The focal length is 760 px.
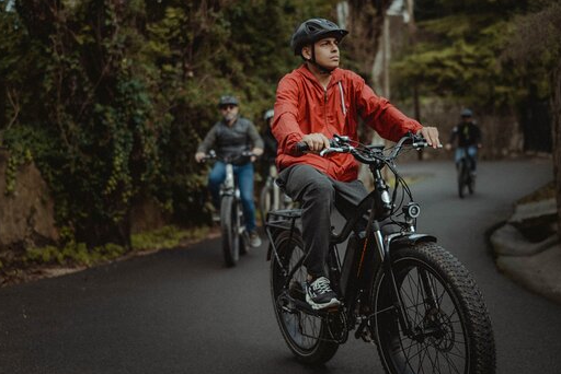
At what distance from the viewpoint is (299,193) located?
14.5ft

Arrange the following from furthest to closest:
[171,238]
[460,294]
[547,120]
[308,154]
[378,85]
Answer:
[547,120] > [378,85] > [171,238] > [308,154] > [460,294]

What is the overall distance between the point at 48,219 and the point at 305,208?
22.2 ft

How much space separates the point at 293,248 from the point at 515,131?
31.9 metres

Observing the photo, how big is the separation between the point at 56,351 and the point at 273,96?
10.7m

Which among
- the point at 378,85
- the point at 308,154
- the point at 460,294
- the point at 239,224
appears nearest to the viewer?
the point at 460,294

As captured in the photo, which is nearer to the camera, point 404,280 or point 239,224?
point 404,280

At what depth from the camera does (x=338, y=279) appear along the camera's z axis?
4552 millimetres

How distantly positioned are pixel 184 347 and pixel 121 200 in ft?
17.7

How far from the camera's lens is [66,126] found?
10339 mm

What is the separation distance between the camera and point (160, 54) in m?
13.2

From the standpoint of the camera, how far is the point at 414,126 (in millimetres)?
4428

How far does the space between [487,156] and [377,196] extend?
108 ft

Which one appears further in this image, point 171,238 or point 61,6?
point 171,238

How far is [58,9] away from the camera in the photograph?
10119 mm

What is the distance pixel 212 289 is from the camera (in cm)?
794

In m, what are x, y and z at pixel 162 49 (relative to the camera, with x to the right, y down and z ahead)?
(-2.03, -2.37, 13.11)

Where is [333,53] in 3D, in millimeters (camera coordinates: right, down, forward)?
(327, -826, 4698)

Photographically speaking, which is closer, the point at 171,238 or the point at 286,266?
the point at 286,266

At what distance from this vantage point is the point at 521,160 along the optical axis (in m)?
31.2

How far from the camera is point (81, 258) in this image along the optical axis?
10.1 m

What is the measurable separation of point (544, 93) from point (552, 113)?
2218 cm

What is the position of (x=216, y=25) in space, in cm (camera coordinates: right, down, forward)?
(-118, -298, 1404)
